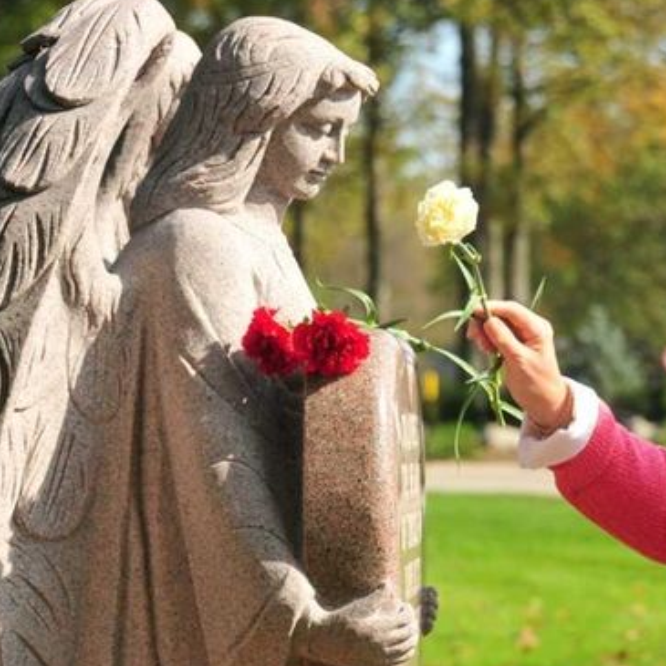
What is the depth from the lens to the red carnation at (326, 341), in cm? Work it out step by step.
Edges: (293, 345), (370, 345)
True size parallel to the image plane ≈ 13.4 cm
Size in the image = 370 - 293 = 77 px
Focal length ≈ 1930 px
Distance = focal length × true size / size in the image = 1930 × 13.4 / 77 = 335.9 cm
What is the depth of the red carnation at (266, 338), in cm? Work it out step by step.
Edges: (270, 307), (270, 376)
True size parallel to the image plane ≈ 11.9 cm
Size in the image = 376 - 307 = 69 px
Distance = focal length × true size / size in the image = 1930 × 11.9 / 69 = 332.9 cm
